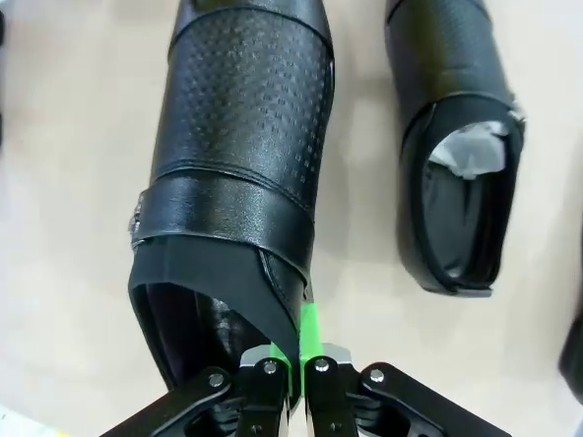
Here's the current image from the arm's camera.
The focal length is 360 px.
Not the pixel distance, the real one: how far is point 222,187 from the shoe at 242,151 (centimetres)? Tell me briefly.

Straight line: 1.4 centimetres.

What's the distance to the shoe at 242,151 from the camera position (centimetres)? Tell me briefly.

Approximately 11.7 centimetres.

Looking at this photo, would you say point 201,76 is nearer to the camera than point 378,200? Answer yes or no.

yes

